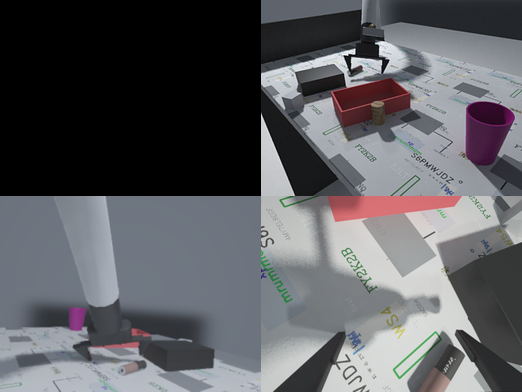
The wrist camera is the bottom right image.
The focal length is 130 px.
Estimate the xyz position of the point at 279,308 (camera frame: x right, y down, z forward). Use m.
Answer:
(-0.107, 0.014, 0.120)

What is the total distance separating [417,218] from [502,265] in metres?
0.119

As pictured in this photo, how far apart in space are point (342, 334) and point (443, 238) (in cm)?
17.6

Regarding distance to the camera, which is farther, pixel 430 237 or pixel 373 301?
pixel 430 237

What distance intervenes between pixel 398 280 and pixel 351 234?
0.080 meters

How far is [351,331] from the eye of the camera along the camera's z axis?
12.7 centimetres

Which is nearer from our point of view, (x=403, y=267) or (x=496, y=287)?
(x=496, y=287)

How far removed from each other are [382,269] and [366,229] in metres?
0.056

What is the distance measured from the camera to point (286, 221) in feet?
0.459

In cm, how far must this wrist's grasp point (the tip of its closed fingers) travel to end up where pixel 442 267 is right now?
10.4

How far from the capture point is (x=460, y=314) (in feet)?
0.511

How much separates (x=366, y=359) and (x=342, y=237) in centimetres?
13.8

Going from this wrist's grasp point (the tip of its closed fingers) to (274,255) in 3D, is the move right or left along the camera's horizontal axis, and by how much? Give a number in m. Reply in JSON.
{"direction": "left", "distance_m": 0.130}

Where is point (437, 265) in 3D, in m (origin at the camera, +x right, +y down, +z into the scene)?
(0.060, -0.038, 0.165)

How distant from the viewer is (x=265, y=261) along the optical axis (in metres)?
0.127

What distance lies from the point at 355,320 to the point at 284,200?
0.526 ft

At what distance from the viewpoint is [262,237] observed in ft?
0.431

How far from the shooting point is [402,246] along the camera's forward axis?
0.162m

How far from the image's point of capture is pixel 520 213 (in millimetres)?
182

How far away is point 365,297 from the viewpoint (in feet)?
0.453

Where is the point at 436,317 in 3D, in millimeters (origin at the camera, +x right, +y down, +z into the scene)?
(53, 28, 148)

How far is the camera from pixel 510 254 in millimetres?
132

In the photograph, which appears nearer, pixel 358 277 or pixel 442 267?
pixel 358 277

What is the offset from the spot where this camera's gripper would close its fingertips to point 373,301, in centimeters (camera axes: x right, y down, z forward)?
(-2.9, -2.9, 1.6)
